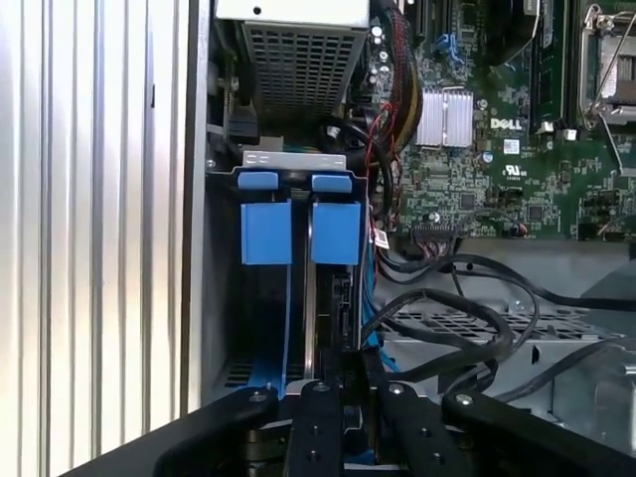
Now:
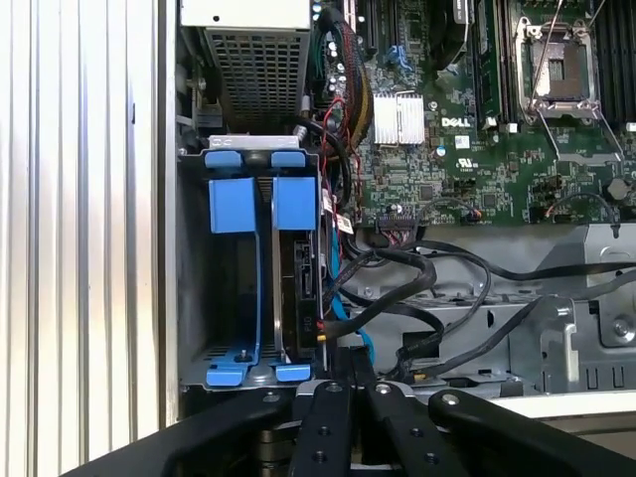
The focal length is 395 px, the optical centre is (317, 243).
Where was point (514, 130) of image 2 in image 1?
[572, 138]
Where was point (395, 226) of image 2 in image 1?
[431, 236]
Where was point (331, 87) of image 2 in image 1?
[371, 79]
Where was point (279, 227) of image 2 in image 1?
[317, 260]
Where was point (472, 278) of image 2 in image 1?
[508, 295]
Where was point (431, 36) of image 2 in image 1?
[489, 24]
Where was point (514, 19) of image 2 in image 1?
[583, 7]
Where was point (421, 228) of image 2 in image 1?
[459, 239]
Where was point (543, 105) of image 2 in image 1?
[606, 109]
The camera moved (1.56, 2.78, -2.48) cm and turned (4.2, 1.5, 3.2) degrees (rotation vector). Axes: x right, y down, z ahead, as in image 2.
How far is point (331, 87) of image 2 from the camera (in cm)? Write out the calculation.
In image 1: (371, 79)
Lens distortion: small
Without the rotation = (371, 79) rotated by (-4.2, -1.5, -3.2) degrees = (351, 110)
Parallax in y = 110 - 87 = 23 px
Pixels from centre = 110 - 243 = -133 px
Depth = (focal length * move down - pixels from centre * move ahead) / parallax = (395 * 2.78 - (-133) * (-2.48)) / 23 = (1098.1 - 329.84) / 23 = 768.26 / 23 = 33.4 cm
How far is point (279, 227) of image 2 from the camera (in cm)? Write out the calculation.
In image 1: (317, 260)
Lens distortion: small
Without the rotation = (317, 260) rotated by (-4.2, -1.5, -3.2) degrees = (308, 289)
Parallax in y = 289 - 227 = 62 px
Pixels from centre = 289 - 243 = 46 px
Depth = (focal length * move down - pixels from centre * move ahead) / parallax = (395 * 2.78 - 46 * (-2.48)) / 62 = (1098.1 - (-114.08)) / 62 = 1212.18 / 62 = 19.6 cm
